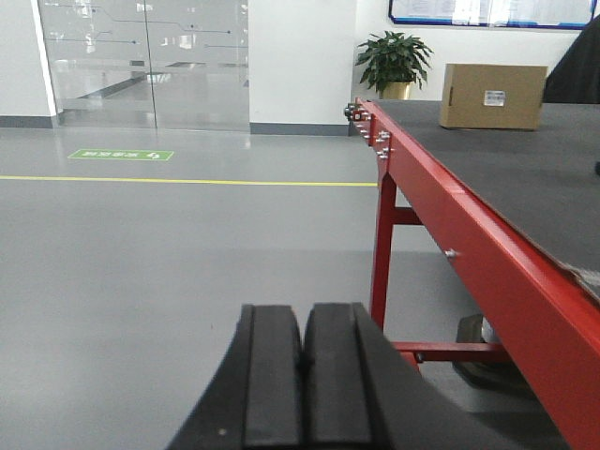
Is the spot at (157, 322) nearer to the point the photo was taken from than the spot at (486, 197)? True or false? false
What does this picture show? It shows an indoor space with a cardboard box resting on a long, dark-topped, red-framed surface, seen from behind a dark gripper.
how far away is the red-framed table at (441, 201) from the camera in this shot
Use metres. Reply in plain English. The camera's distance to the red-framed table at (441, 201) comes out to 0.74 m.
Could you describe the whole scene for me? A long red-framed structure with a dark flat top runs along the right side of a room with a smooth grey floor, and a cardboard box sits on it. A leafy plant in a pot, white walls and glass panels are visible in the background. Dark gripper fingers reach up from the bottom of the view.
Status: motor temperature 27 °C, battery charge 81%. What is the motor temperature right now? The motor temperature is 27 °C.
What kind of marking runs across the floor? A thin yellow line runs across the grey floor.
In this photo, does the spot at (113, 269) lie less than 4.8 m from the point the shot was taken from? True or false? true
